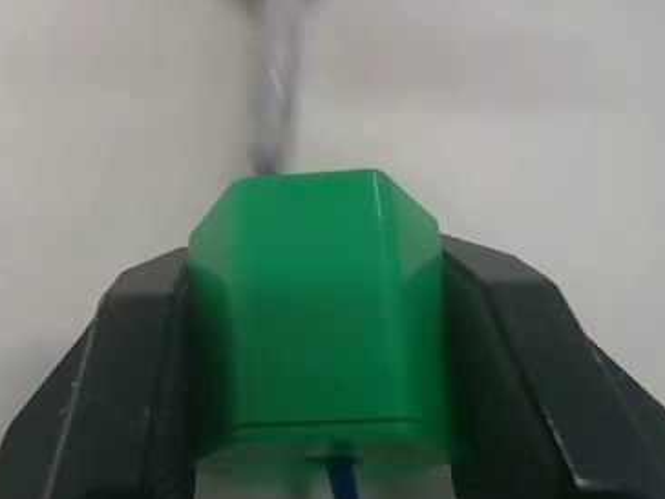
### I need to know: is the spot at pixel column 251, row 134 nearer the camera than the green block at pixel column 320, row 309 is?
no

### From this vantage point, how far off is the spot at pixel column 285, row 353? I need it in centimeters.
7.3 centimeters

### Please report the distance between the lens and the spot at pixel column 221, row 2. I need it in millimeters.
108 millimeters

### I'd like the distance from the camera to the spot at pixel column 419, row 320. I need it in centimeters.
7.6 centimeters

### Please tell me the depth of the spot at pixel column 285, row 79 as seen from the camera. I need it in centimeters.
10.1 centimeters

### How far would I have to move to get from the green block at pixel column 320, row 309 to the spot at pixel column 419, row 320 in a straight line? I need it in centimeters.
1.0 centimeters

